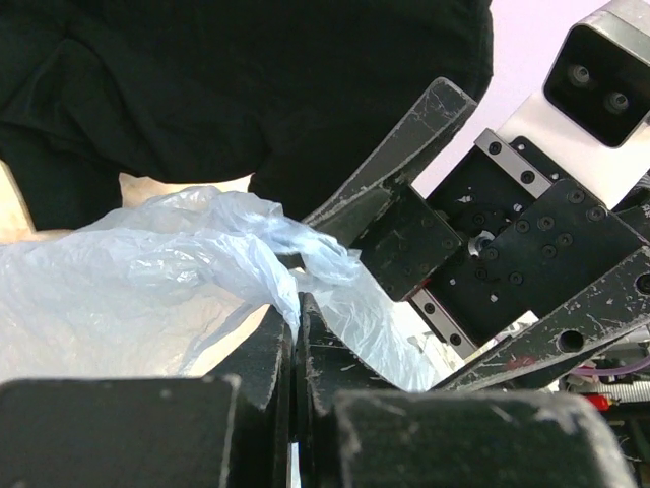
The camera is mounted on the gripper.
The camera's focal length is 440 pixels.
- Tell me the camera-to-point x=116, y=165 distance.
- 434 mm.
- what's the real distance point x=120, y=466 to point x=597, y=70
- 205 mm.
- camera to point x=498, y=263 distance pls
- 202 mm.
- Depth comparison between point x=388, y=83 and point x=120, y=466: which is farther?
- Point x=388, y=83.
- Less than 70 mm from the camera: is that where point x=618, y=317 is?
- No.
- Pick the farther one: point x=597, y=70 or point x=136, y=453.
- Point x=597, y=70.
